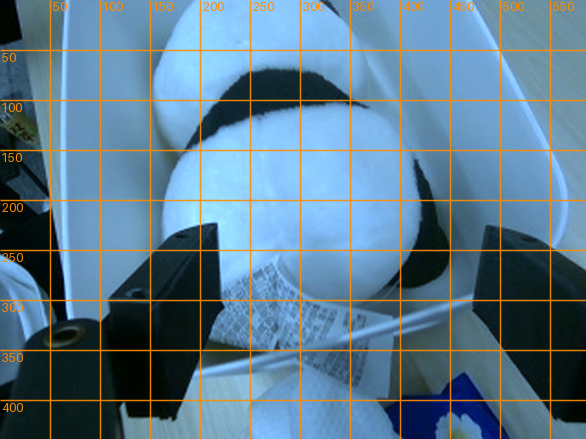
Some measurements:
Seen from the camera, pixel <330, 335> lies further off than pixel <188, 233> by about 6.3 cm.
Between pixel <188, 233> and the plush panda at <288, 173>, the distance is 8.0 cm.
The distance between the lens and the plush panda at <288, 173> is 16.8 cm.
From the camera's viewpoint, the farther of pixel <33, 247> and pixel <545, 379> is pixel <33, 247>.
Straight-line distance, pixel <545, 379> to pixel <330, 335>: 9.2 cm.
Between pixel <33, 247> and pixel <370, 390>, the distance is 44.2 cm.
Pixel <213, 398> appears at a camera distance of 26.7 cm.
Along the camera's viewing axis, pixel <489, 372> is 23.7 cm out.
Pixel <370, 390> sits 16.6 cm from the camera.
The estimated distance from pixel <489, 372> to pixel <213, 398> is 17.8 cm.
